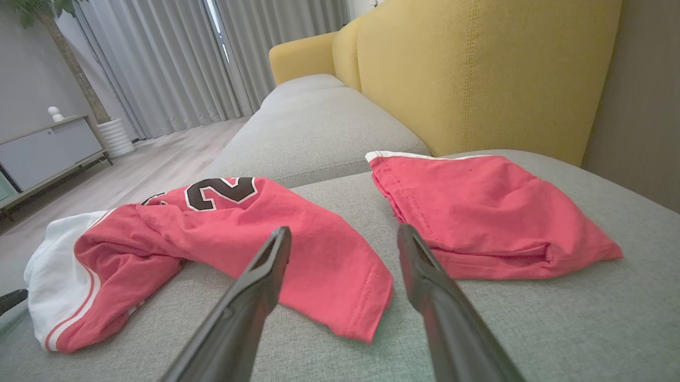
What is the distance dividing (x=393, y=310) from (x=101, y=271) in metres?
0.25

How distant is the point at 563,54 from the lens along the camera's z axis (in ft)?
1.49

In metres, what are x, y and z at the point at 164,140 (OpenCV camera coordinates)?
(-2.065, -0.598, 3.144)

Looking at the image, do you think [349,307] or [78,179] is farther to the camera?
[78,179]

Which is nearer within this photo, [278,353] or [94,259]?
[278,353]

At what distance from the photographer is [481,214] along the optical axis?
0.663ft

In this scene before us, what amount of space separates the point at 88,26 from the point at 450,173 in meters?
4.37

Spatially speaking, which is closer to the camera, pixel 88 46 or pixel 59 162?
pixel 59 162

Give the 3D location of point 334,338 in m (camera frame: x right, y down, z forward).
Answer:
(-0.004, 0.095, 0.164)

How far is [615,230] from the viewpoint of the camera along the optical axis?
0.21 metres

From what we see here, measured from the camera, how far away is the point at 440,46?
0.52 meters

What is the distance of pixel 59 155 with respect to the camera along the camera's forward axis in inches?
79.51

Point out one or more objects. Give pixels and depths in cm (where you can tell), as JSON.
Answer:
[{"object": "garment", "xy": [238, 234], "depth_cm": 20.5}, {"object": "yellow backrest", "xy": [479, 66], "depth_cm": 46.7}, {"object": "seat cushions", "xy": [319, 175]}]

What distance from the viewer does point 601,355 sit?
13.0cm

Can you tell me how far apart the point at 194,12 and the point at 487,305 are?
3921 mm

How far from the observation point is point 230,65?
328.5 cm

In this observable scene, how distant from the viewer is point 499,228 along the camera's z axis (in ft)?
0.65

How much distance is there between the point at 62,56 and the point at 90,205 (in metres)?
1.91
